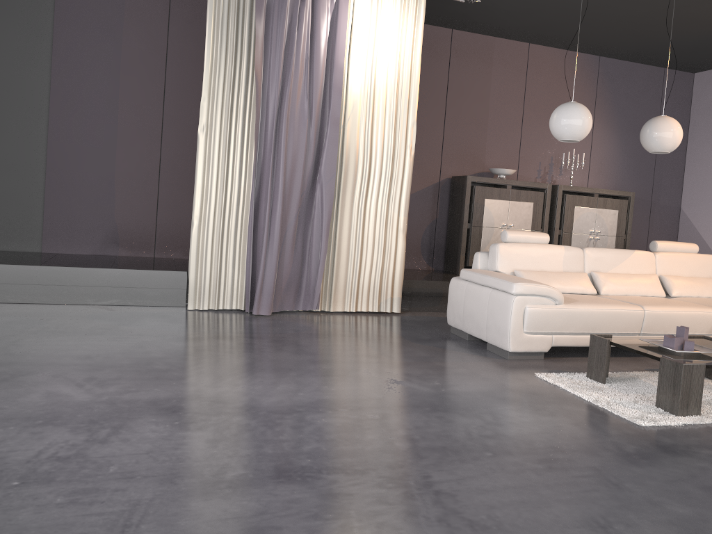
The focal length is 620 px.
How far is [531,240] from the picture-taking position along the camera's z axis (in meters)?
4.99

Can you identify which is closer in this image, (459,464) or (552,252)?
(459,464)

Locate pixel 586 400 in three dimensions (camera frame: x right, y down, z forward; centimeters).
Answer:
(125, 89, 333)

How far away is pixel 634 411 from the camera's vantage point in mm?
3143

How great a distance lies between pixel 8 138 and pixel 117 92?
1.03 meters

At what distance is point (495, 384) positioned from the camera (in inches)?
138

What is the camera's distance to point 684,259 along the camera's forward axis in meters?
5.38

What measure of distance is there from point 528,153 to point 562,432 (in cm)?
496

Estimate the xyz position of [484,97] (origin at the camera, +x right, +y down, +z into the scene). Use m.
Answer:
(1.47, -1.59, 7.04)

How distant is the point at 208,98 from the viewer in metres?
4.98

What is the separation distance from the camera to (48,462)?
6.88 feet

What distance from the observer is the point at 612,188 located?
7.68m

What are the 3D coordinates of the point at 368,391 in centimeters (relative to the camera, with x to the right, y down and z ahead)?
(6, 80, 320)

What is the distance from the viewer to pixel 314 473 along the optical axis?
7.14ft

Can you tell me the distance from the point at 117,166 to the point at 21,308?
5.78 feet

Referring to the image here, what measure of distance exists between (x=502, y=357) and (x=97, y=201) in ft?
13.1

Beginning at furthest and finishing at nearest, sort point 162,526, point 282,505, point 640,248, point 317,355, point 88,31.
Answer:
point 640,248, point 88,31, point 317,355, point 282,505, point 162,526

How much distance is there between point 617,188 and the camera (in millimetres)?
7698

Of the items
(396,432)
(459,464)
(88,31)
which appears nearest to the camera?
(459,464)

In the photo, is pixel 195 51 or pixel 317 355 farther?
pixel 195 51

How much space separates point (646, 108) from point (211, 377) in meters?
6.75

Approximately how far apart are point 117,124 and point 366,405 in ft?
13.6
